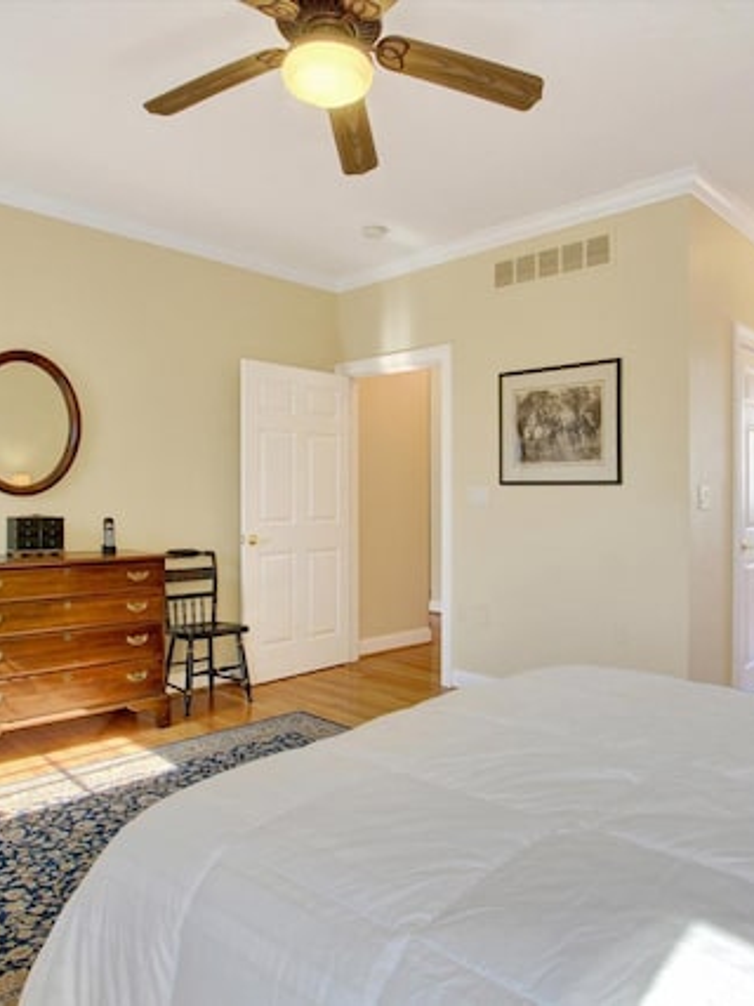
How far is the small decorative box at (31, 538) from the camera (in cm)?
375.8
